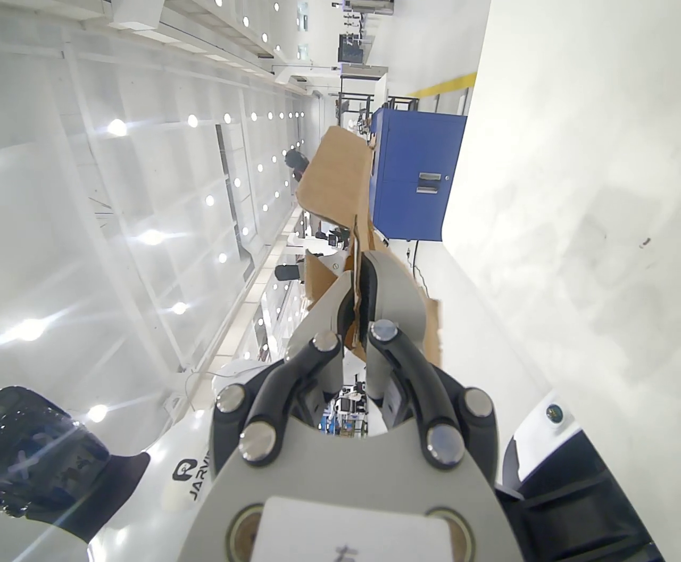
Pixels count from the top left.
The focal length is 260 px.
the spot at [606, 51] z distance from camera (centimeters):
26.4
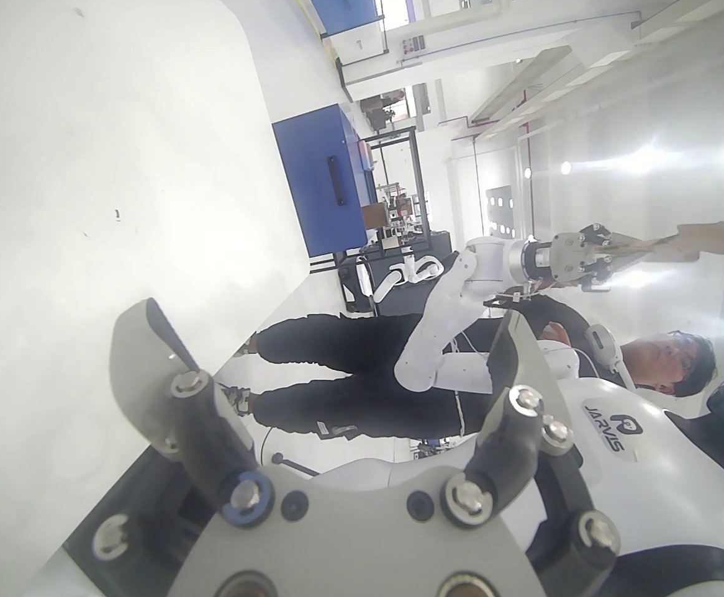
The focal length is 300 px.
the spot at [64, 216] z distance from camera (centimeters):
23.3
